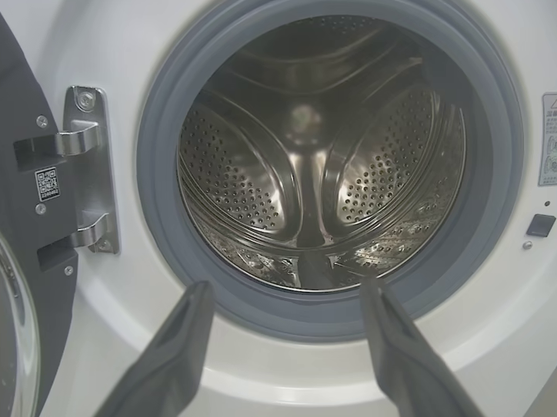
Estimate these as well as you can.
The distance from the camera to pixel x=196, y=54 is 26 cm.
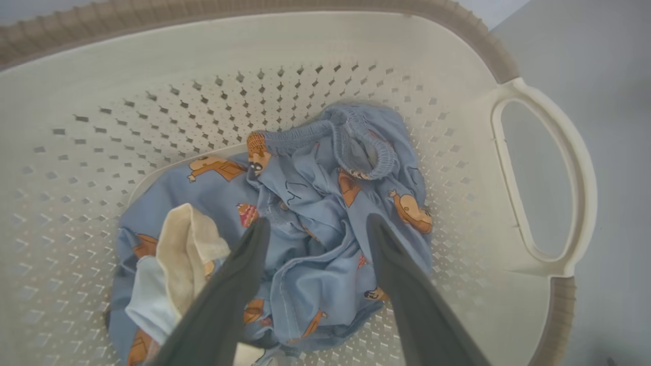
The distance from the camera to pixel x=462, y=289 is 19 cm.
